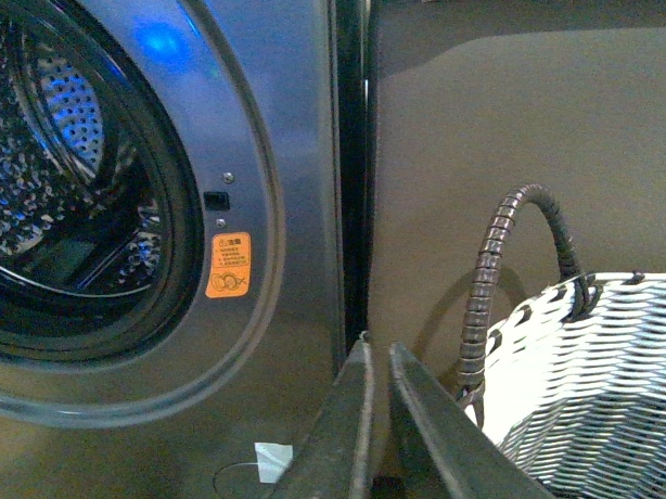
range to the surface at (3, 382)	45.2 cm
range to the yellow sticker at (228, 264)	34.4 cm
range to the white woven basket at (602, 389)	35.4 cm
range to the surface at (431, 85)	28.5 cm
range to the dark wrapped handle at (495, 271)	19.9 cm
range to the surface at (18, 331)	43.2 cm
